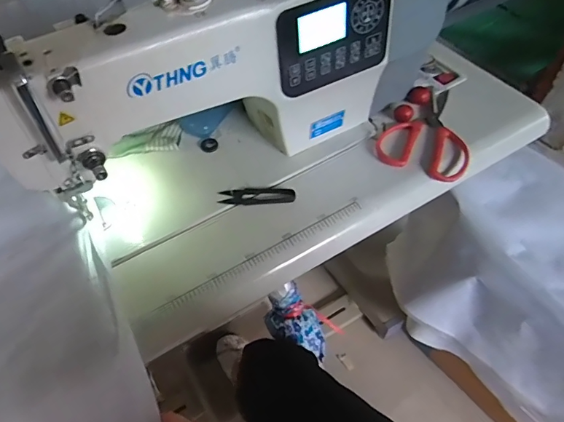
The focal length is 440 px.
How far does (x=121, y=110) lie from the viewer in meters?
0.429

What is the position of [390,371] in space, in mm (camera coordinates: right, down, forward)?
(279, 418, 1189)

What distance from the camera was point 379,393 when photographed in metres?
1.170

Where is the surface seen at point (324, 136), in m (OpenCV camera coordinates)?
(0.059, -0.106, 0.626)

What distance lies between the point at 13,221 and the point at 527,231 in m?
0.804

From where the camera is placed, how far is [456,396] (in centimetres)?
113.6

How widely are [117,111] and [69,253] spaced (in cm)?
19.8

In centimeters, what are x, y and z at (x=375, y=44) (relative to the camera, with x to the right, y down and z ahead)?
(11.2, -20.3, 53.6)

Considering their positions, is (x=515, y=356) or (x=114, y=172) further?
(x=515, y=356)

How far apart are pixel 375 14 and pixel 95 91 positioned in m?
0.325

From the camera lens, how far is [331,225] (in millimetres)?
556

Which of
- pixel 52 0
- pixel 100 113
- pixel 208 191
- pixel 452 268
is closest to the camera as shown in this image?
pixel 100 113

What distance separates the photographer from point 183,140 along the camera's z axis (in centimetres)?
63.3

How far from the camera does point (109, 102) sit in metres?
0.416

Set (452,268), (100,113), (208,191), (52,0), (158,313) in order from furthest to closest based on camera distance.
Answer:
(52,0)
(452,268)
(208,191)
(158,313)
(100,113)

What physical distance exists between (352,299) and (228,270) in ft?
2.713

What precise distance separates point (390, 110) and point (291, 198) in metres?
0.228

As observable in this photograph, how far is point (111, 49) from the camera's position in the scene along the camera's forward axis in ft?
1.284

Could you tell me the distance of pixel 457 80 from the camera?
2.367 ft

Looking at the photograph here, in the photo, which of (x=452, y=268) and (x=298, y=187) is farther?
(x=452, y=268)

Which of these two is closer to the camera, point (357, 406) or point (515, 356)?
point (357, 406)

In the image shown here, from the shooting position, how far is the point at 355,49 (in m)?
0.526

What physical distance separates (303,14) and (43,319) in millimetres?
429
